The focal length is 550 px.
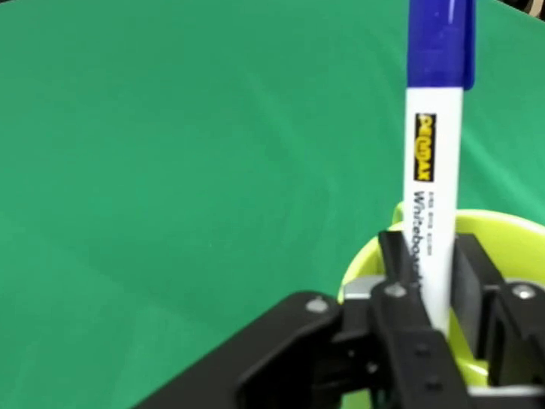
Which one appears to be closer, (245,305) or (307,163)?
(245,305)

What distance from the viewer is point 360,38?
46.3 cm

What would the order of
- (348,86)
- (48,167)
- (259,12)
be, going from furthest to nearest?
(259,12)
(348,86)
(48,167)

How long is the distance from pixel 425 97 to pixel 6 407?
224 millimetres

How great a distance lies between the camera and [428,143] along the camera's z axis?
149 mm

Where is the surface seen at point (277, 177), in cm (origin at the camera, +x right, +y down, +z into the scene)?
(0.4, -1.7, 34.5)

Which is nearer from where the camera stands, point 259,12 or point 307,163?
point 307,163

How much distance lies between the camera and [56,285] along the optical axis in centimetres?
30.2

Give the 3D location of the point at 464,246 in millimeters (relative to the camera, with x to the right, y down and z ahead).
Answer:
(55, 12, 153)

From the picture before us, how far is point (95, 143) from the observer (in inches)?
15.40

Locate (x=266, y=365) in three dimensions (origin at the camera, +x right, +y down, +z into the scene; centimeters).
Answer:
(-0.1, 2.9, 10.1)

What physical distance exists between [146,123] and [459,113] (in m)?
0.293

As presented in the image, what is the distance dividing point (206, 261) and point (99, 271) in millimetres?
57

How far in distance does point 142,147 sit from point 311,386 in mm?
289

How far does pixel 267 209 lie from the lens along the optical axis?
32.4cm

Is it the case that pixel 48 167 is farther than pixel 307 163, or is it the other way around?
pixel 48 167

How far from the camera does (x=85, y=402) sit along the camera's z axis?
9.90 inches

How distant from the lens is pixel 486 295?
13.0 cm

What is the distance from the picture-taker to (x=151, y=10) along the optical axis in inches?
21.38

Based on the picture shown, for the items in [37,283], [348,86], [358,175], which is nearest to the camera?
[37,283]

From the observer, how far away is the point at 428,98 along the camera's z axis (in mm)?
147

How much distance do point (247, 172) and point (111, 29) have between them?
0.254 metres
